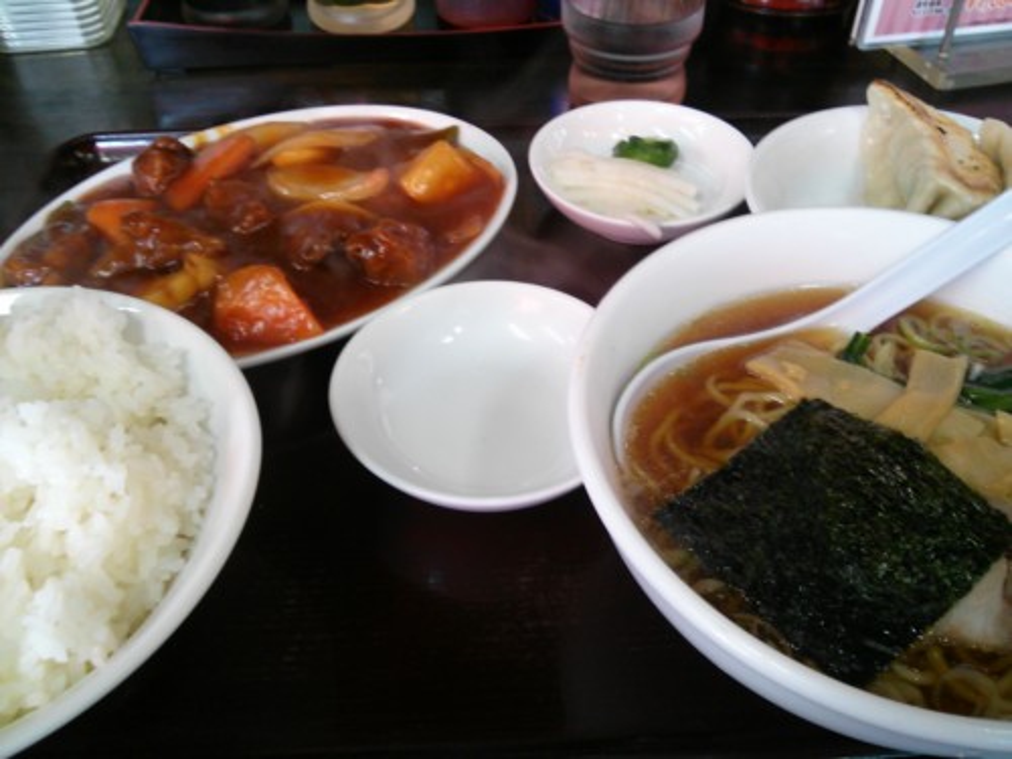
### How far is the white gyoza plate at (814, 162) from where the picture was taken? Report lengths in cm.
56.7 centimetres

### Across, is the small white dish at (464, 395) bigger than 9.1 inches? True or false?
false

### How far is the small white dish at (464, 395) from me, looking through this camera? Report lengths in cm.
48.6 centimetres

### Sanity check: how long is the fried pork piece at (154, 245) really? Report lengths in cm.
5.5 centimetres

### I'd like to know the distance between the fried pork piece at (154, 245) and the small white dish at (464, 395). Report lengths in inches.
5.7 inches

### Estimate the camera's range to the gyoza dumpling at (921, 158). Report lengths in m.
0.521 metres

